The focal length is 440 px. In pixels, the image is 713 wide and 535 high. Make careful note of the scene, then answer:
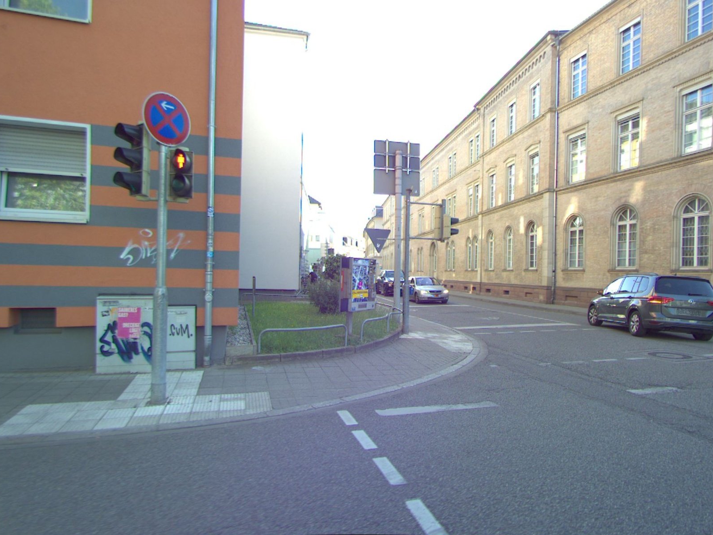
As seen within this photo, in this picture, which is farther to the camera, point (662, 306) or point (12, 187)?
point (662, 306)

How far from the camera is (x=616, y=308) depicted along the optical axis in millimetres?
12370

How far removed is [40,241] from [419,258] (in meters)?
46.8

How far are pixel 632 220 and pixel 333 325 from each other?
55.5 feet

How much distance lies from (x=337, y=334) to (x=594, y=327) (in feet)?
25.8

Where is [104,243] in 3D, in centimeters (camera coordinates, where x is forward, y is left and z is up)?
(642, 366, 34)

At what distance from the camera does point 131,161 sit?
5.13 meters

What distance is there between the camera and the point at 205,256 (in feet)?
21.9

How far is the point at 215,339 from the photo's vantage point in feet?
23.1

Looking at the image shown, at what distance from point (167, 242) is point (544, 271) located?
70.4 ft

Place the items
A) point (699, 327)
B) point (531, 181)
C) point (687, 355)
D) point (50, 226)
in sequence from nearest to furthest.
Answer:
1. point (50, 226)
2. point (687, 355)
3. point (699, 327)
4. point (531, 181)

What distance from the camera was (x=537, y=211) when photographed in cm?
2464

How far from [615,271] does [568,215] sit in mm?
4158

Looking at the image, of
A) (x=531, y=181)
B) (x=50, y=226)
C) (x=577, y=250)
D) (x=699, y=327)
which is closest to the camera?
(x=50, y=226)

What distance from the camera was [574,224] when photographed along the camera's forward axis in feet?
73.3

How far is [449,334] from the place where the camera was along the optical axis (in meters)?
10.9

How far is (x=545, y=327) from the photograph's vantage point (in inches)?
492

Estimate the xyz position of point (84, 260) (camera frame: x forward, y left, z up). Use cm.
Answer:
(632, 388, 9)

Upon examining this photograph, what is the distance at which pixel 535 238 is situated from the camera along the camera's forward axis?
2473 centimetres

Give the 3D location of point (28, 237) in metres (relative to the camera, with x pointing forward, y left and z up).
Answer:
(6.14, 4.55, 0.39)

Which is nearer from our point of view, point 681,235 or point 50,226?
point 50,226

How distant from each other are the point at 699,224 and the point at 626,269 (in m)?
3.29

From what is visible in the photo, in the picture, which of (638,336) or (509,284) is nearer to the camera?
(638,336)
